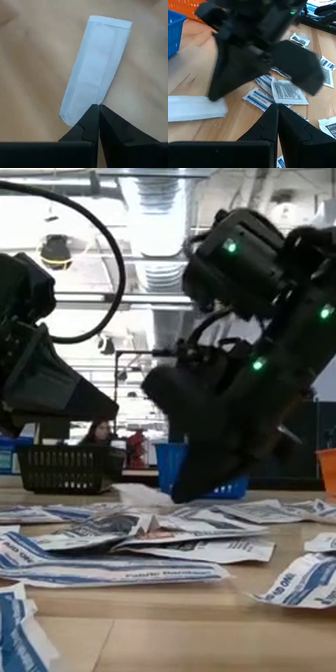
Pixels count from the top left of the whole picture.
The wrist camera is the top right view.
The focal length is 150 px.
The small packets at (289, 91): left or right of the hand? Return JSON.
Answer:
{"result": "right"}
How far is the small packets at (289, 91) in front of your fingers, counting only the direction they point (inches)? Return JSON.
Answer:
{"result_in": 4.9}
